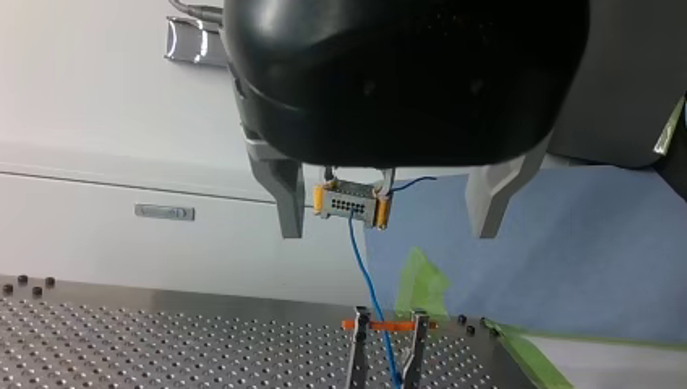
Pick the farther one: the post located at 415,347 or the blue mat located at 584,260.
The blue mat is deeper.
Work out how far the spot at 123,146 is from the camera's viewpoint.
The depth is 123.2 cm.
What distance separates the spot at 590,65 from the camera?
That's 115.7 cm.
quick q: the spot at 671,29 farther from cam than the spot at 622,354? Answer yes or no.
yes
